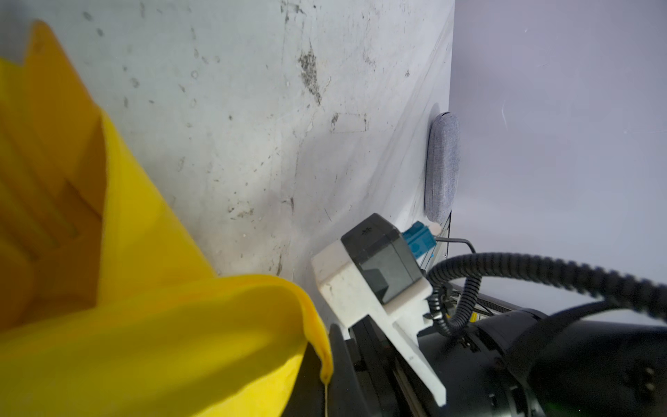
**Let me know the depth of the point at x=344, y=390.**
approximately 6.2 centimeters

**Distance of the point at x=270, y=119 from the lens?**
approximately 11.9 centimeters

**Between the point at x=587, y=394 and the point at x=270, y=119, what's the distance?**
approximately 18.2 centimeters

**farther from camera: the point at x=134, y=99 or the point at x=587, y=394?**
the point at x=587, y=394

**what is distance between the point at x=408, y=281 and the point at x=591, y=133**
approximately 48.7 centimeters

